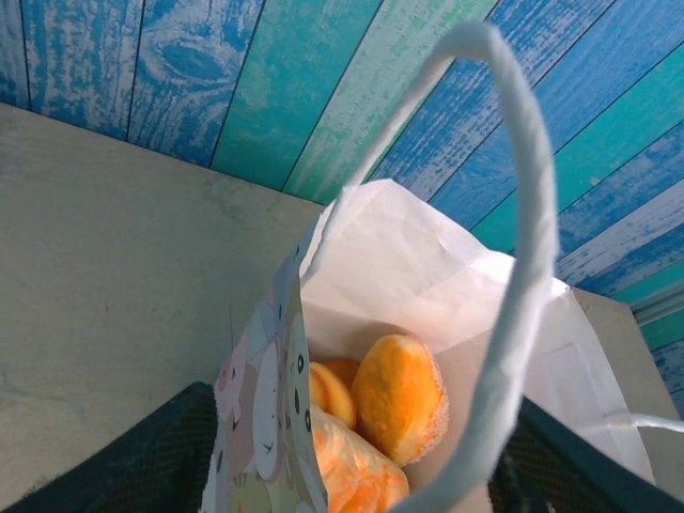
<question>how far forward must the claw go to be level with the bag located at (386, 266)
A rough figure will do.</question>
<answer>around 0.12 metres</answer>
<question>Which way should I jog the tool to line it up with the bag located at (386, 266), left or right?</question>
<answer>right</answer>
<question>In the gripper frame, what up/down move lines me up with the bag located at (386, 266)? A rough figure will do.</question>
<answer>down: 0.03 metres</answer>
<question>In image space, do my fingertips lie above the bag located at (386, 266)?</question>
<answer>no</answer>
